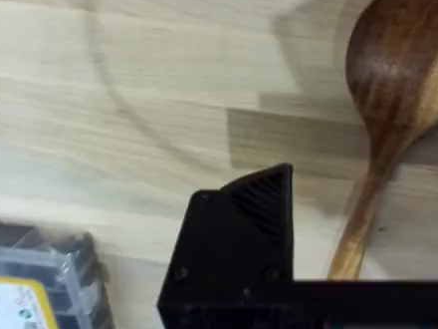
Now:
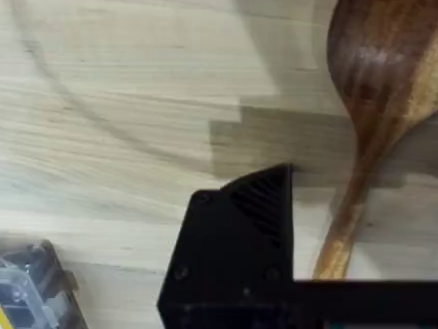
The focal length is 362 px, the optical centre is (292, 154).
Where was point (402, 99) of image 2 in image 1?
[411, 109]
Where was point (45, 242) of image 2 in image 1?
[85, 234]
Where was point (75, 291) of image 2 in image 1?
[106, 284]
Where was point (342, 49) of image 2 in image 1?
[359, 64]
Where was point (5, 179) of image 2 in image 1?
[60, 174]
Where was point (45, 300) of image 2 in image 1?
[82, 287]
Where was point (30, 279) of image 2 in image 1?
[72, 265]
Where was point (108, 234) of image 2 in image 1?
[142, 229]
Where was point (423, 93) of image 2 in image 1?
[430, 104]
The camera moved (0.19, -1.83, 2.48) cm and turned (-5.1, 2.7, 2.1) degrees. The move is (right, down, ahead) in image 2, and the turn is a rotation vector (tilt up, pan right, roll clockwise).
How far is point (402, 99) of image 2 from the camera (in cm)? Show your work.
In image 1: (411, 109)
Lens distortion: small
Without the rotation = (411, 109) rotated by (5.1, -2.7, -2.1) degrees = (392, 73)
Disparity in y = 73 - 99 = -26 px
Pixels from centre = 73 - 154 = -81 px
Depth = (focal length * move down - pixels from centre * move ahead) / disparity = (362 * (-1.83) - (-81) * 2.48) / (-26) = (-662.46 - (-200.88)) / (-26) = -461.58 / (-26) = 17.8 cm
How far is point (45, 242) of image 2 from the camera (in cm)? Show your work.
In image 1: (85, 234)
Lens distortion: small
Without the rotation = (85, 234) rotated by (5.1, -2.7, -2.1) degrees = (68, 210)
Disparity in y = 210 - 242 = -32 px
Pixels from centre = 210 - 154 = 56 px
Depth = (focal length * move down - pixels from centre * move ahead) / disparity = (362 * (-1.83) - 56 * 2.48) / (-32) = (-662.46 - 138.88) / (-32) = -801.34 / (-32) = 25.0 cm
